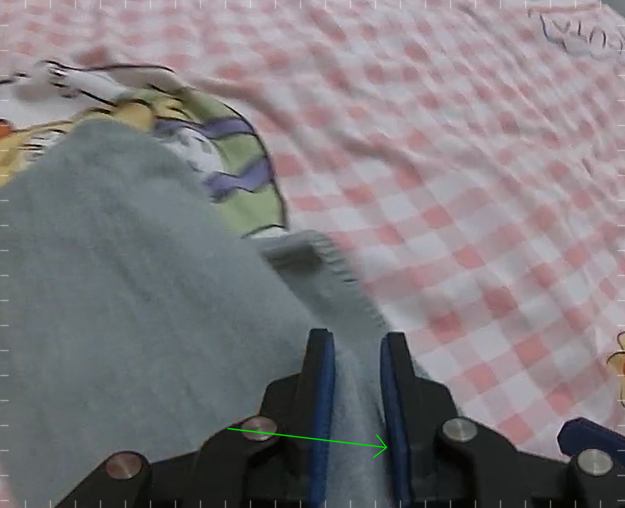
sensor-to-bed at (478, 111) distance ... 0.347 m.
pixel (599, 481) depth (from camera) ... 0.059 m.
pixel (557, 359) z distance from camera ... 0.218 m.
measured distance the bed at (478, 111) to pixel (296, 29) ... 0.177 m.
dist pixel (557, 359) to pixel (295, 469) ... 0.205 m.
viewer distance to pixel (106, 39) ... 0.293 m.
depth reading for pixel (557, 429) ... 0.197 m.
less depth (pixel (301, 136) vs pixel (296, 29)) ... Pixel (301, 136).
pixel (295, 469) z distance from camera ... 0.072 m.
